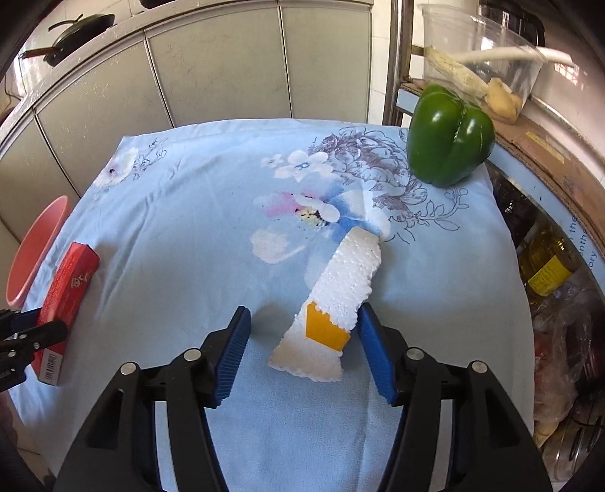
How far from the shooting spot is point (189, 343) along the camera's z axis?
11.8 centimetres

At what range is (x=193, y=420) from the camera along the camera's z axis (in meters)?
0.046

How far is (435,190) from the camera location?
0.177 metres

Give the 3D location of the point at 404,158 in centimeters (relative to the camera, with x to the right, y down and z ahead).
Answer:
(10.0, -9.0, 20.2)

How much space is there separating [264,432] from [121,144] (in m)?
0.435

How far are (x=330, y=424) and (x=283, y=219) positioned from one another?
0.136 metres

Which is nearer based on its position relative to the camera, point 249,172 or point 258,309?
point 258,309

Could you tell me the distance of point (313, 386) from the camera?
103 mm

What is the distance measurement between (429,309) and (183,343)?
147 millimetres

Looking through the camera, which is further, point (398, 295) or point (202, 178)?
point (202, 178)

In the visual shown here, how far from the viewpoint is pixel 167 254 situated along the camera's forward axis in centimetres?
15.7

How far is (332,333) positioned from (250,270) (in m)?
0.066

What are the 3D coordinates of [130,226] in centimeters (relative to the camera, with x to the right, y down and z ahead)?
(-16.6, -2.3, 17.9)

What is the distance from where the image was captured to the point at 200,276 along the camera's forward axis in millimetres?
145

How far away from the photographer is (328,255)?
149mm

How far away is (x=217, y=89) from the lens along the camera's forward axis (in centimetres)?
53.4

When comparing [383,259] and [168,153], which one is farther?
[168,153]
